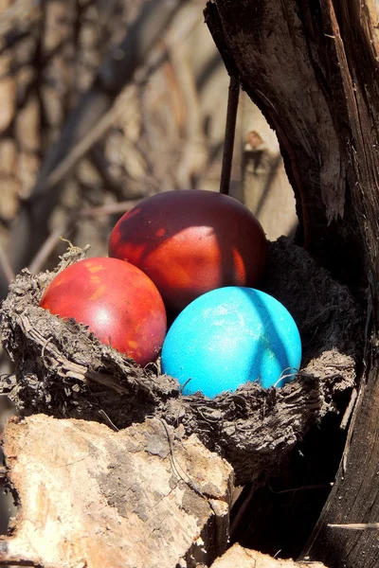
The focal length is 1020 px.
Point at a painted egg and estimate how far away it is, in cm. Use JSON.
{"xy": [190, 244], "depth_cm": 36.9}
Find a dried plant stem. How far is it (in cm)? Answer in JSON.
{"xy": [229, 134], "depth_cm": 38.0}
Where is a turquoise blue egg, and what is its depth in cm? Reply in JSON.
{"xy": [232, 342], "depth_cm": 34.6}
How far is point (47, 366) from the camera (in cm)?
32.9
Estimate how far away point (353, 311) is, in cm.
35.7
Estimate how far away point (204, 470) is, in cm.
31.3
